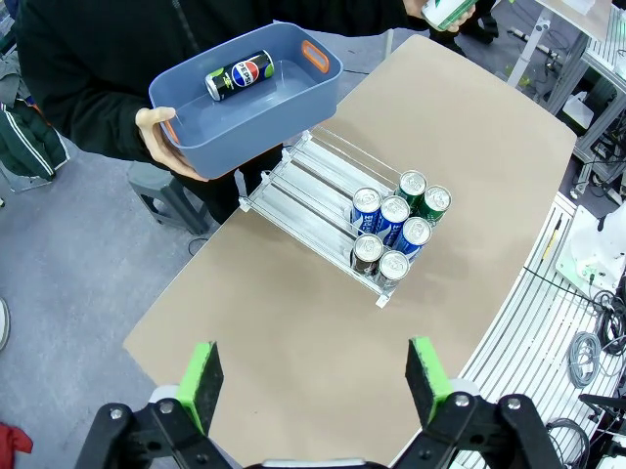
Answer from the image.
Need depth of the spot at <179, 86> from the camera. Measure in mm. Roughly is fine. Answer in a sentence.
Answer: I'd estimate 528 millimetres.
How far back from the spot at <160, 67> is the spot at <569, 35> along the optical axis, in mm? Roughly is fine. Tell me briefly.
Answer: 1627 millimetres more distance.
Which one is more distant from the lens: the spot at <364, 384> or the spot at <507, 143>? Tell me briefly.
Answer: The spot at <507, 143>.
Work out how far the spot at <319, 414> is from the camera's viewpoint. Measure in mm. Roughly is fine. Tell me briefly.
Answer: Around 625 millimetres.
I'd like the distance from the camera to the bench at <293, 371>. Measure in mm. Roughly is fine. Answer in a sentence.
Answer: I'd say 655 millimetres.
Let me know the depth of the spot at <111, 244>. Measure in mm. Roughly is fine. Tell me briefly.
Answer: 1725 millimetres from the camera.
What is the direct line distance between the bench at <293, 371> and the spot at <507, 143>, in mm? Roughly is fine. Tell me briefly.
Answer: Approximately 759 millimetres.
